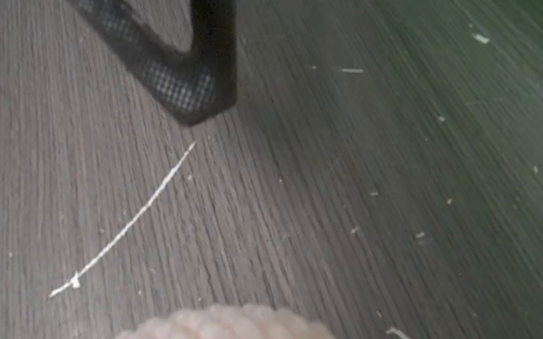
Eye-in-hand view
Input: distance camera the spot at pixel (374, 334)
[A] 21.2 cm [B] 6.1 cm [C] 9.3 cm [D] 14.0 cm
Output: [D]
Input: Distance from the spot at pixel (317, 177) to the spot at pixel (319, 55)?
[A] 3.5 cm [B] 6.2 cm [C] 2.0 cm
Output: [B]
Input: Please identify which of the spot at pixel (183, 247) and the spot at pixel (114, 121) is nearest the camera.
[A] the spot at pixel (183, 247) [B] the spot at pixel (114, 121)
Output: [A]
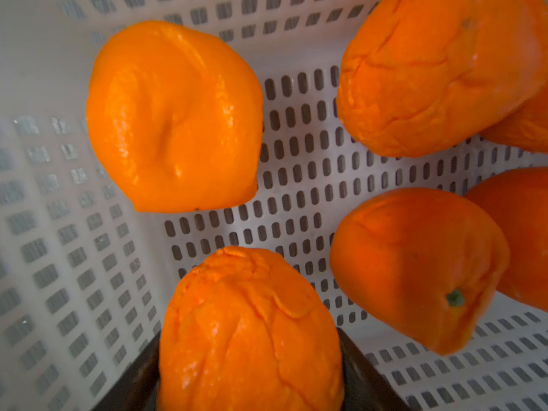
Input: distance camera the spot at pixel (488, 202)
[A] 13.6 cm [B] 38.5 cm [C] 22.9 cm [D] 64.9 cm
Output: [A]
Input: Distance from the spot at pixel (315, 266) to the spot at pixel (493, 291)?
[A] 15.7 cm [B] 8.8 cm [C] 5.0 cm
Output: [B]
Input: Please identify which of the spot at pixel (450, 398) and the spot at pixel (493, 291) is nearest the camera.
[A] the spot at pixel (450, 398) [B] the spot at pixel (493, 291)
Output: [B]
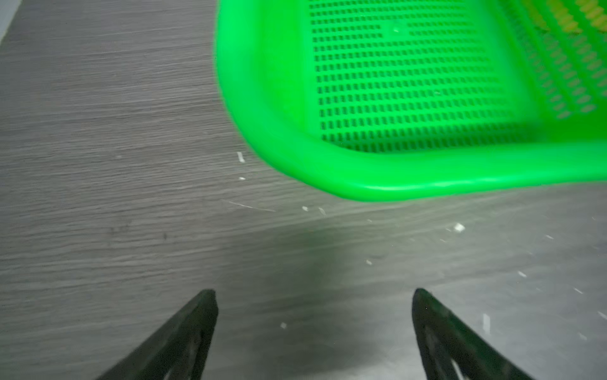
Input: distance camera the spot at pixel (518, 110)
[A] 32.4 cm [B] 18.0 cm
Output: [B]
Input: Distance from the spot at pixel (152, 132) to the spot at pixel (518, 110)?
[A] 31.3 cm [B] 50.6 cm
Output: [A]
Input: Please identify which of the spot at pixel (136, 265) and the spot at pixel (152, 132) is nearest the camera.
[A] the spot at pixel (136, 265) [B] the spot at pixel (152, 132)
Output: [A]
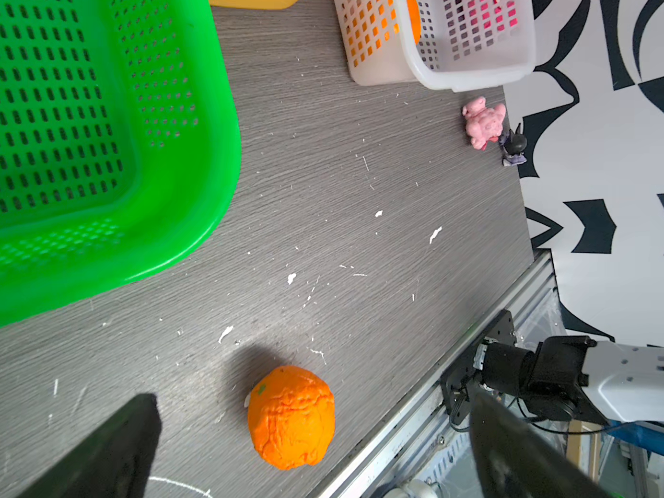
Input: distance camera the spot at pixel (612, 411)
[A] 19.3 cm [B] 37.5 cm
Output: [B]
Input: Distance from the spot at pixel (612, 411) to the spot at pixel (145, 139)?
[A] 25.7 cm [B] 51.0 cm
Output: [B]
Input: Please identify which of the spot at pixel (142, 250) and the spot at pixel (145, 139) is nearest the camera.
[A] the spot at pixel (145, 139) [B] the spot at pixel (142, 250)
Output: [B]
